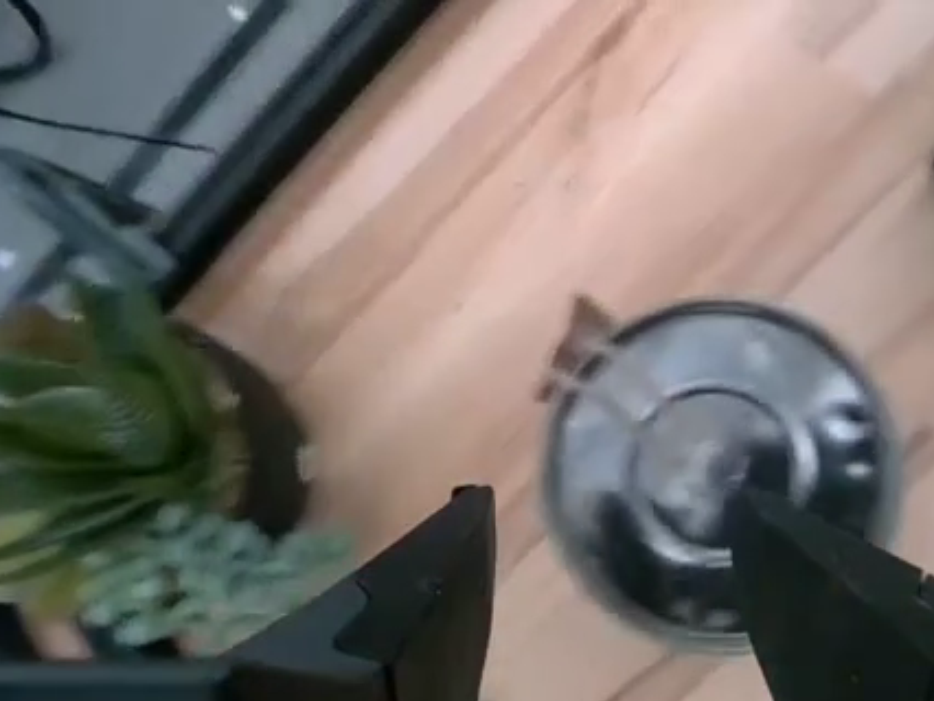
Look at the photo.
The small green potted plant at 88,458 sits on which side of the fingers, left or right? Left
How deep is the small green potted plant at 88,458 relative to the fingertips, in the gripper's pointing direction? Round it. 3 in
